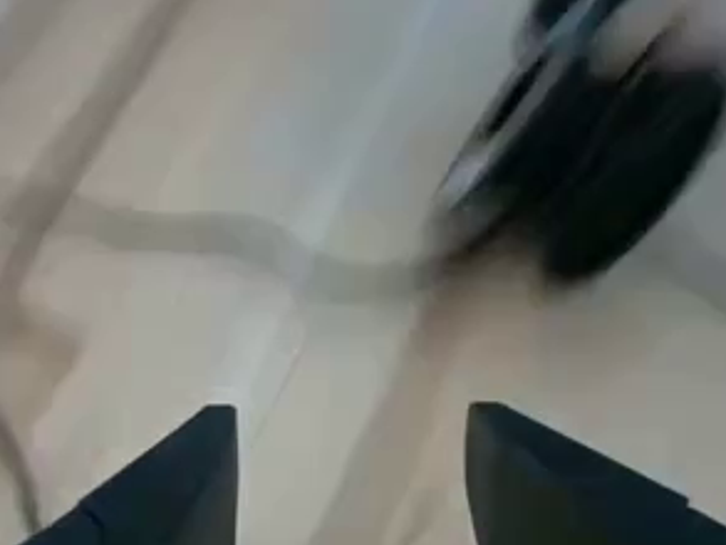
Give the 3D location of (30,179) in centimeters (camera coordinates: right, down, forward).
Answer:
(-9.8, -2.8, 22.7)

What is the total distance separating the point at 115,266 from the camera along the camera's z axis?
21.6 centimetres

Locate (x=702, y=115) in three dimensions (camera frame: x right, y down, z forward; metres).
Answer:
(0.075, -0.035, 0.191)

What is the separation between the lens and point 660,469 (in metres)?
0.203

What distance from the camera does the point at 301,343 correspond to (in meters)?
0.210

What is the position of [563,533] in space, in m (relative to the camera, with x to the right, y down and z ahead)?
(0.018, 0.024, 0.076)

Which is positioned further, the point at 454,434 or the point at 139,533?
the point at 454,434

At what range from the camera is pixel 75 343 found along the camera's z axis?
0.203m

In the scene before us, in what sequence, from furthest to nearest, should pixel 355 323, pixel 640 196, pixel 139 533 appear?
pixel 355 323, pixel 640 196, pixel 139 533

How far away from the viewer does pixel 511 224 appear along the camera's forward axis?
0.767 feet

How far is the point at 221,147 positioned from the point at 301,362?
2.89 inches

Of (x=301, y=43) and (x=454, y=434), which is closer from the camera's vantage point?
(x=454, y=434)

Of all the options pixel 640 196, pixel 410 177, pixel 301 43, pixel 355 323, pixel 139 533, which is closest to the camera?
pixel 139 533

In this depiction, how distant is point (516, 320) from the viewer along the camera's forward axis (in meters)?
0.219

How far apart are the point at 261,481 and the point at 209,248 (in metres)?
0.067

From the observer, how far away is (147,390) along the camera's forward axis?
19.9 centimetres

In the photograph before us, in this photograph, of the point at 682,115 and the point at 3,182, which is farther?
the point at 3,182

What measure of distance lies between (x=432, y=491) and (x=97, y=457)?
0.082 meters

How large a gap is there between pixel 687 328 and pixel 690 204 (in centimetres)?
4.1

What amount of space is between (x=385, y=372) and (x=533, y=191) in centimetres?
5.8

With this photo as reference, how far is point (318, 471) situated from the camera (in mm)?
193

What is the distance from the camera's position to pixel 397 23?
0.883 feet

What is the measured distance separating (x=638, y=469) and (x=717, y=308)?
0.174ft
